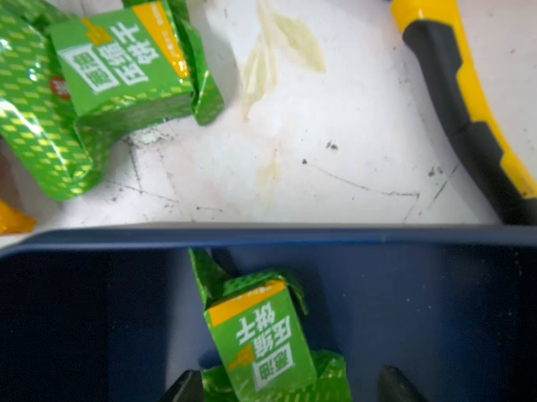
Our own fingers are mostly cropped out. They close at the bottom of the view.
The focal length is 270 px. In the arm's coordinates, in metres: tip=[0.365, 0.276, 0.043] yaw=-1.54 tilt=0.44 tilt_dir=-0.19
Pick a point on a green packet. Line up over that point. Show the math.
Green packet: pixel (277, 386)
Going straight down, the gripper lands at: (287, 374)
Gap right in the picture ~ -0.004 m
Gap up in the picture ~ -0.005 m
Picture right, in the arm's axes = (cos(yaw), sin(yaw)) = (cos(-1.54), sin(-1.54)) = (0.031, -1.000)
Picture up, in the arm's axes = (-sin(yaw), cos(yaw)) = (1.000, 0.031)
Move = gap right * picture right + gap up * picture up = -0.004 * (0.031, -1.000) + (-0.005) * (1.000, 0.031) = (-0.005, 0.004) m
New position = tip + move = (0.365, 0.276) + (-0.005, 0.004) = (0.360, 0.280) m
Distance to move = sqrt((-0.005)**2 + 0.004**2) = 0.006 m
Lined up already (within 0.02 m)? 0.006 < 0.02, so yes
